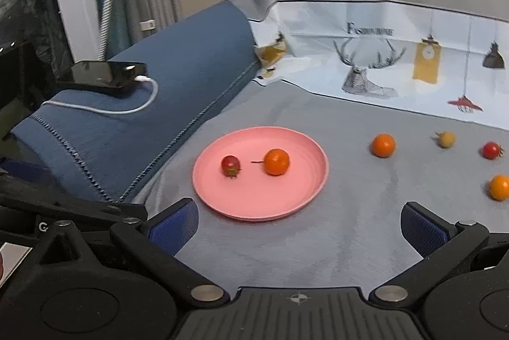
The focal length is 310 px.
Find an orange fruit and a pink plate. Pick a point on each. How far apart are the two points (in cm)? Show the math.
Orange fruit: pixel (277, 161), depth ≈ 45.6 cm
Pink plate: pixel (294, 200), depth ≈ 42.6 cm
Difference in the image plane ≈ 5.7 cm
Depth difference = 45.6 − 42.6 = 3.0 cm
Total distance = √(difference in the image plane² + depth difference²) = √(5.7² + 3.0²) = 6.4 cm
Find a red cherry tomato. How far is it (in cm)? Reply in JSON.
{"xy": [230, 165], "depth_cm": 45.8}
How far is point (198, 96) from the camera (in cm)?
54.9
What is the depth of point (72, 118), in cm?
34.1
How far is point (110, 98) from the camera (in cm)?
39.1
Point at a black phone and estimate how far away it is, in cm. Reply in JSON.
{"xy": [109, 73], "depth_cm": 41.2}
